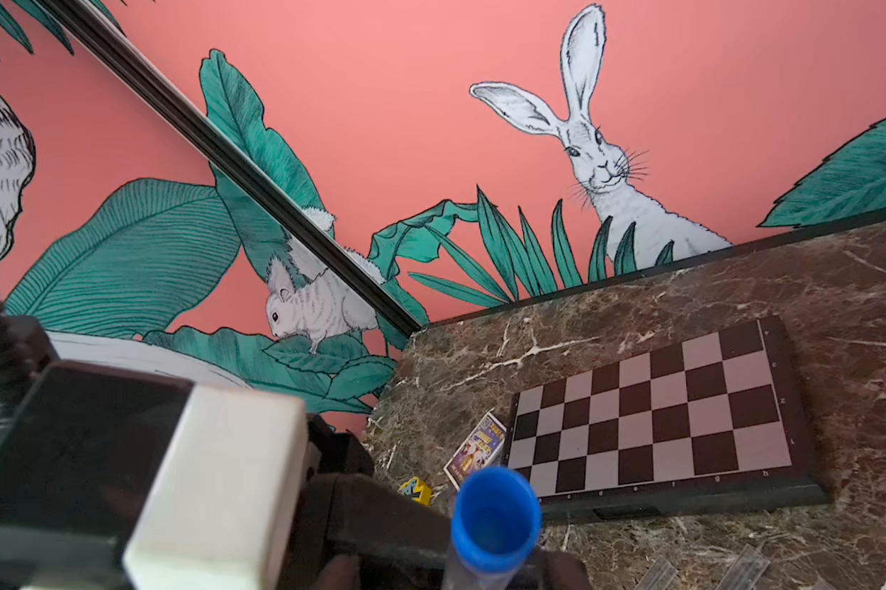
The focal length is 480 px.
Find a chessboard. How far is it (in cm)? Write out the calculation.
Position in the image: (652, 420)
Opposite edges: (629, 357), (672, 514)
Size in pixels = √((672 - 629)² + (514 - 357)²) = 163 px
Actual size ≈ 14.5 cm
Depth = focal length · actual size / size in pixels = 480 · 14.5 / 163 = 42.7 cm
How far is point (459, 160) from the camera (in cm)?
64.2
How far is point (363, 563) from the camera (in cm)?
14.2
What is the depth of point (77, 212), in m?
0.684
